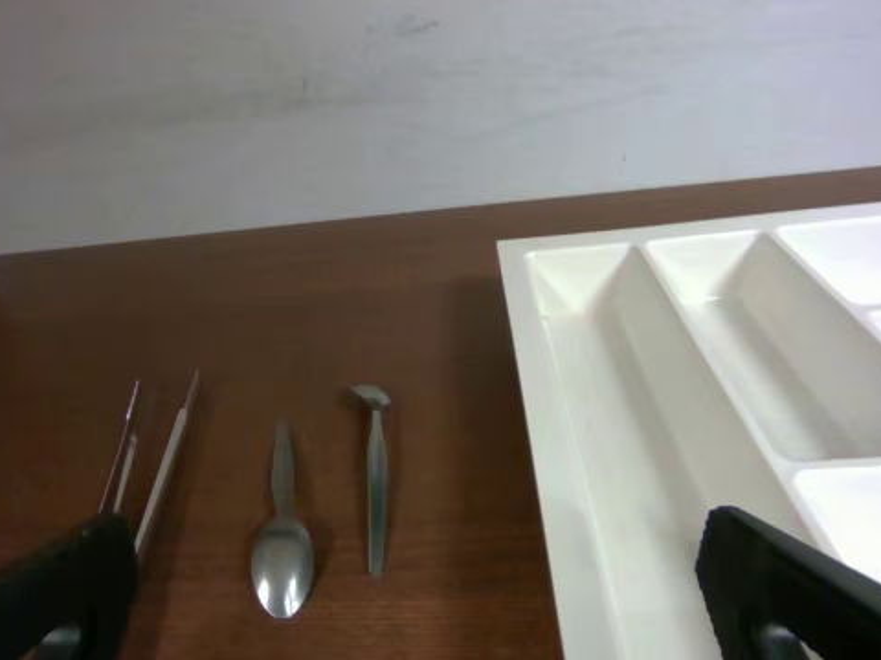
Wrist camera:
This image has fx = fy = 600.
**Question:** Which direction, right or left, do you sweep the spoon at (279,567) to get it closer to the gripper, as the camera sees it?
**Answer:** Right

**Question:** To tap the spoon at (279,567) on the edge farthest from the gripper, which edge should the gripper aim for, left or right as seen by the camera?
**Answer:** Left

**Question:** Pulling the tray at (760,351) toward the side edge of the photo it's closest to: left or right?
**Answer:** Right

